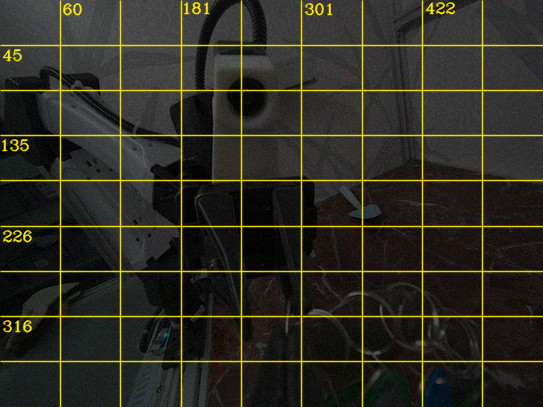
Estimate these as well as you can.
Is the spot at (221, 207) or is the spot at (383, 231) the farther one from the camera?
The spot at (383, 231)
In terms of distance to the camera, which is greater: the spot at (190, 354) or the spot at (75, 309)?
The spot at (75, 309)
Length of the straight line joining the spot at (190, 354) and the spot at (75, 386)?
236 mm
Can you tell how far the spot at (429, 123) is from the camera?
695 mm
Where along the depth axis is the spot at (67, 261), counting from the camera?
1791 mm
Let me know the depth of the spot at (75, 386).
431 mm
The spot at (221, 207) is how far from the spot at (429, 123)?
799 mm
